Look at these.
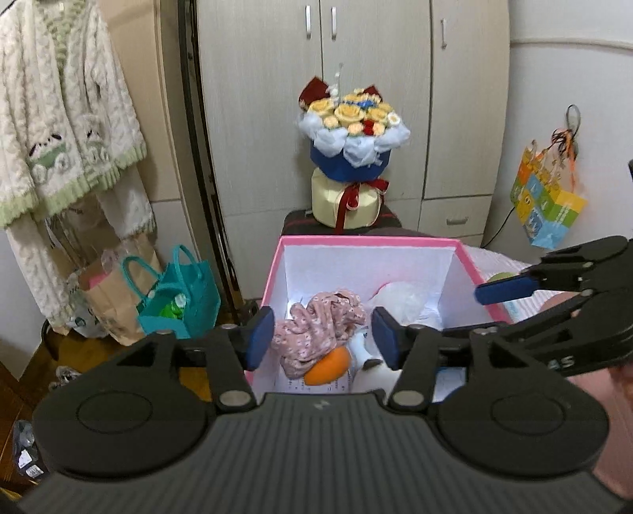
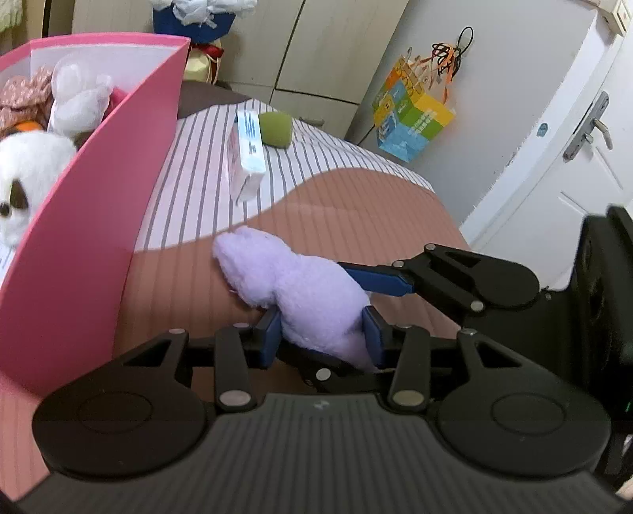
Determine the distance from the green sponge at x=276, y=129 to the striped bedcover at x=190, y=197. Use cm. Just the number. 13.3
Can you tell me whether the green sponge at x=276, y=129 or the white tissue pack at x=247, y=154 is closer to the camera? white tissue pack
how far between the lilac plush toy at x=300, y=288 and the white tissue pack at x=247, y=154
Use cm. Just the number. 13.1
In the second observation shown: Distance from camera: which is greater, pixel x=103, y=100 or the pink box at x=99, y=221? pixel x=103, y=100
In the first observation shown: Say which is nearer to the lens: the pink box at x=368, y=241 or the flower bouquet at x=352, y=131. pink box
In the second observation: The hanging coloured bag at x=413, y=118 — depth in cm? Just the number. 64.6
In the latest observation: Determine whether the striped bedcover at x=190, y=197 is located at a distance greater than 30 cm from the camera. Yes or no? No
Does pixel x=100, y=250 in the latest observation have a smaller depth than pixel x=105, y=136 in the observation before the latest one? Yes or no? Yes
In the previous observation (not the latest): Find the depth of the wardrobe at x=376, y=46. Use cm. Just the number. 72.3
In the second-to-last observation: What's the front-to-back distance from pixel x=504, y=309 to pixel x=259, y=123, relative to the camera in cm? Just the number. 59.2
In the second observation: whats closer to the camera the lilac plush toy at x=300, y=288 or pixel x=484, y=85 lilac plush toy at x=300, y=288
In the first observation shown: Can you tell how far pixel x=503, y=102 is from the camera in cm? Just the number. 84.5
